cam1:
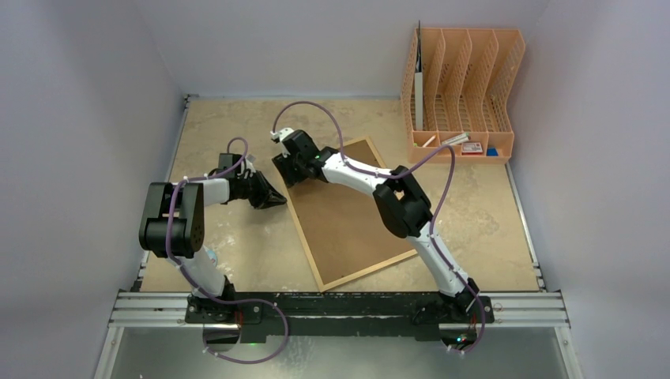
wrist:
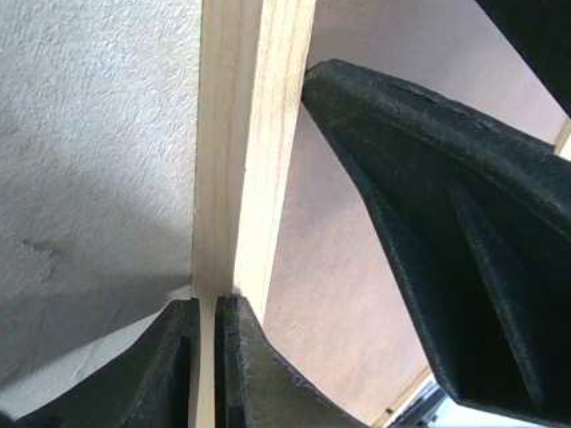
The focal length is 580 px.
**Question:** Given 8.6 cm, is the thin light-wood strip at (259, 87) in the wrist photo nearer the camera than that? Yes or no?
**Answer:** No

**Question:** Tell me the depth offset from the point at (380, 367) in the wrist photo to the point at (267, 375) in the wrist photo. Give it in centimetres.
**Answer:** -26.2 cm

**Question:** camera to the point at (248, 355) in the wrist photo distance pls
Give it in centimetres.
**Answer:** 10.0 cm

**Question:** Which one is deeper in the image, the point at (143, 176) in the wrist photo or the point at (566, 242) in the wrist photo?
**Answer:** The point at (143, 176) in the wrist photo

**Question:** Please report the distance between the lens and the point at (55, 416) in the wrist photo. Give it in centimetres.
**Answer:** 7.1 cm

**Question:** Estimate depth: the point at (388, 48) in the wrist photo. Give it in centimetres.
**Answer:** 16.0 cm

